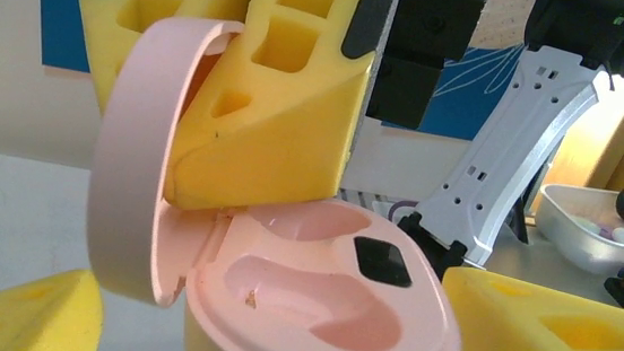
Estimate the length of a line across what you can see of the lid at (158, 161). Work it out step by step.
Physical size ≈ 4.0 cm
Opposite edges: (139, 298), (178, 18)
Size in pixels = √((178 − 139)² + (298 − 18)²) = 283 px
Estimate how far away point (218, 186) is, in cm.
7.4
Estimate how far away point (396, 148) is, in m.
0.717
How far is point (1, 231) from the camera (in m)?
0.525
